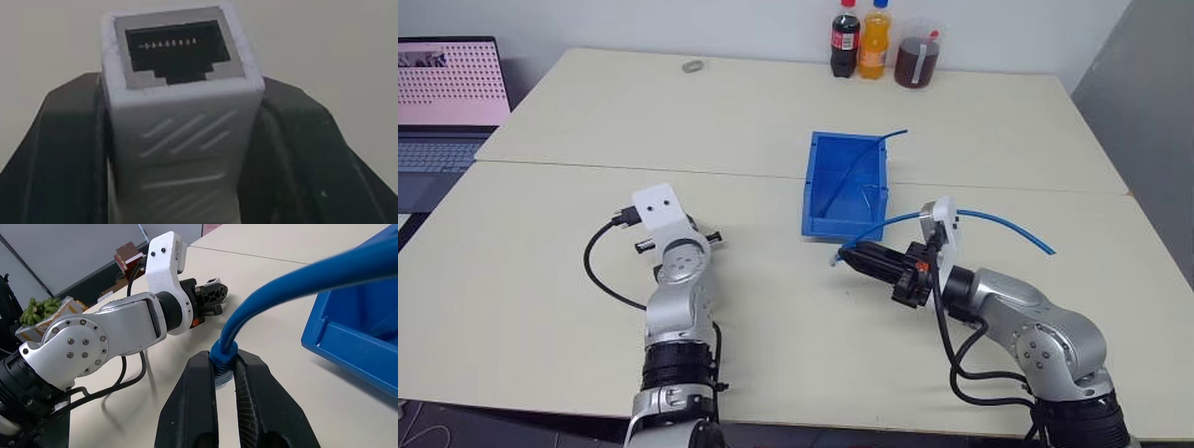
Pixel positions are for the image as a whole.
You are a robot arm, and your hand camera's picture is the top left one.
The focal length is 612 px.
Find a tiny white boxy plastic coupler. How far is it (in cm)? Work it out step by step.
Location: (181, 113)
Edge pixels: (112, 125), (256, 111)
Size in the image = √((256 − 112)² + (125 − 111)²) = 145 px
Physical size ≈ 1.9 cm
Depth = focal length × physical size ÷ size in the image = 612 × 1.9 ÷ 145 = 8.0 cm
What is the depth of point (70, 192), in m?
0.065
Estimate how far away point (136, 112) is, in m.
0.079
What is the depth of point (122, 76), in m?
0.081
